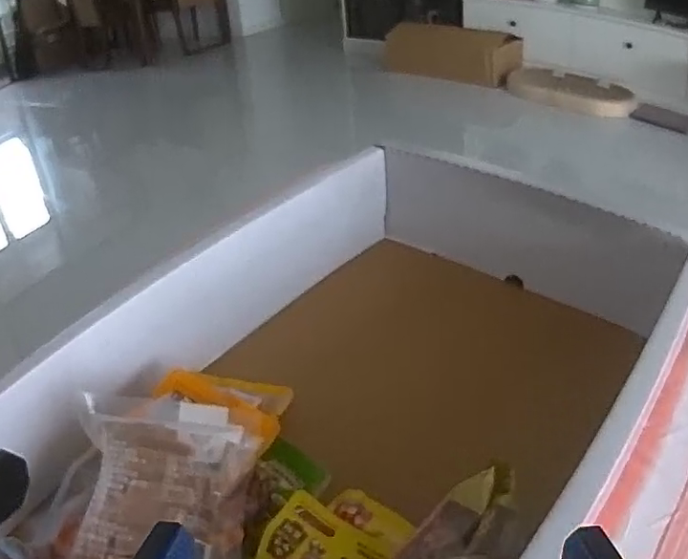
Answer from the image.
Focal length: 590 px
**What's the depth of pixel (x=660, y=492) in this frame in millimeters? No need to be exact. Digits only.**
326

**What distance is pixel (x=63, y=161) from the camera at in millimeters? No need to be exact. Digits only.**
2513

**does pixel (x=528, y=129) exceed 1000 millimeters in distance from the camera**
Yes

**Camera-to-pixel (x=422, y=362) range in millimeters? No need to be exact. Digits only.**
430

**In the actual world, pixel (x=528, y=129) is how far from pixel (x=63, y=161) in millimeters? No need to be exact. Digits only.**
2034

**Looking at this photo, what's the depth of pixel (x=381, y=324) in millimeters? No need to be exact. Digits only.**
469

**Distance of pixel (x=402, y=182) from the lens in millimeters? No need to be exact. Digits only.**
553

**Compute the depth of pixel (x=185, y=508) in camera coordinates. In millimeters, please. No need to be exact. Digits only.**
260

